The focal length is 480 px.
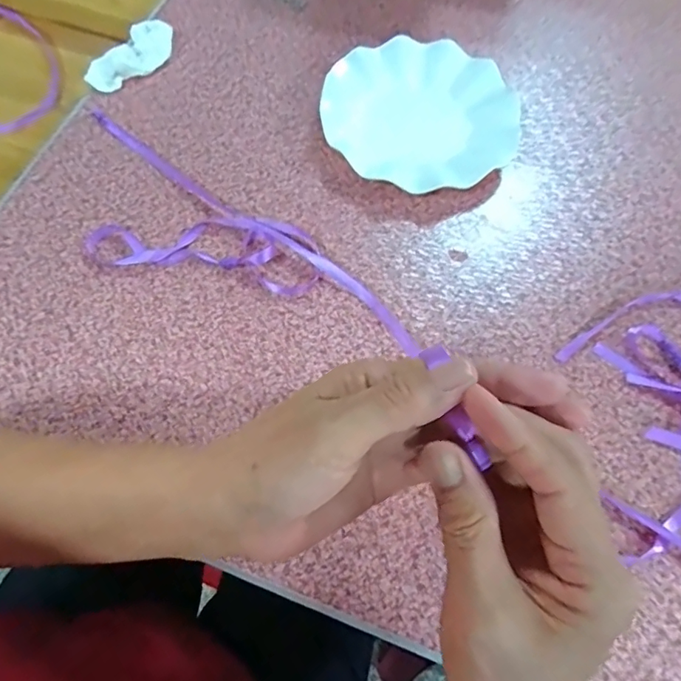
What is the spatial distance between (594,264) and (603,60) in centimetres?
25.8

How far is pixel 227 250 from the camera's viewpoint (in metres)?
0.418

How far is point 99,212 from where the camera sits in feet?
1.415

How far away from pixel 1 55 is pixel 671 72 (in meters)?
0.730

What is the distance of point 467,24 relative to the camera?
53.2 cm

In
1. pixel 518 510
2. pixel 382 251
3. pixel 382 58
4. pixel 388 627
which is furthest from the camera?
pixel 382 58

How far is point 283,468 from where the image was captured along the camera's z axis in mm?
188

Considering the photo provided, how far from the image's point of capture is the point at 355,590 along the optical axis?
1.048ft

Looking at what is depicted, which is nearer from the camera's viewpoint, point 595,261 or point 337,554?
point 337,554

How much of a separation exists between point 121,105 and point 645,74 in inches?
21.35

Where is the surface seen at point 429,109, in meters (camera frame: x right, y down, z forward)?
(0.087, -0.225, 0.470)

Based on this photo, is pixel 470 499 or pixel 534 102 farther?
pixel 534 102

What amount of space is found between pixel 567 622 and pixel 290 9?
598 millimetres

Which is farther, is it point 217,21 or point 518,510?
point 217,21

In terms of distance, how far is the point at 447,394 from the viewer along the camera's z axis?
191 mm

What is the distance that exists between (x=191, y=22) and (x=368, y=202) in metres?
0.295

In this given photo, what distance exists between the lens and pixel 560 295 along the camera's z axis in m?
0.410

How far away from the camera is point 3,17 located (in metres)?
0.560

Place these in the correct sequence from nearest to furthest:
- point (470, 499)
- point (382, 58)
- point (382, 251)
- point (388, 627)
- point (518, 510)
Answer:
point (470, 499) < point (518, 510) < point (388, 627) < point (382, 251) < point (382, 58)

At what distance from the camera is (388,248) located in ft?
1.386

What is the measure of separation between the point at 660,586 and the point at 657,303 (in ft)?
0.718

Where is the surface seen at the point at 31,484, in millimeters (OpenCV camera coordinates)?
(-147, 69, 230)

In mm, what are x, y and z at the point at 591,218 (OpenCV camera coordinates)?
(230, -112, 442)
